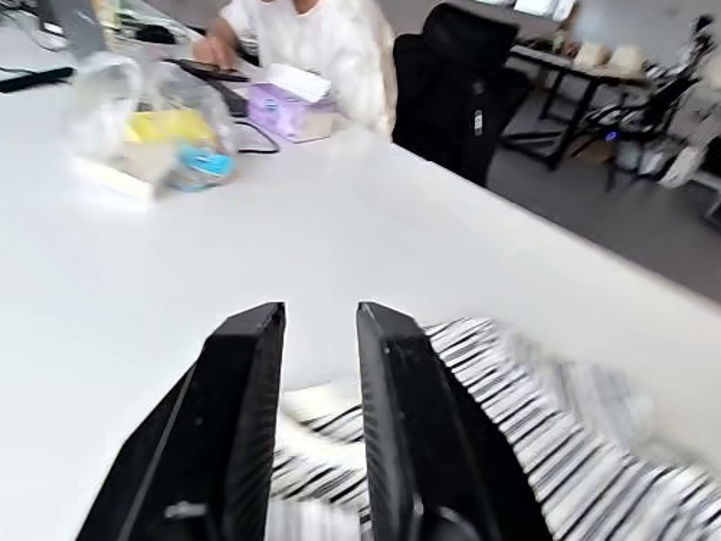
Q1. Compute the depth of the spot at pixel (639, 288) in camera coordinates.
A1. 22.3 in

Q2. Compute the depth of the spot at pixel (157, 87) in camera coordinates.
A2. 21.6 in

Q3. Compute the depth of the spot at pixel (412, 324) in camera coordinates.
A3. 3.3 in

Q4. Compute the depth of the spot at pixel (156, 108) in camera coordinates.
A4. 21.5 in

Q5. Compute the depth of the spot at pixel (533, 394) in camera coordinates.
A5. 14.3 in

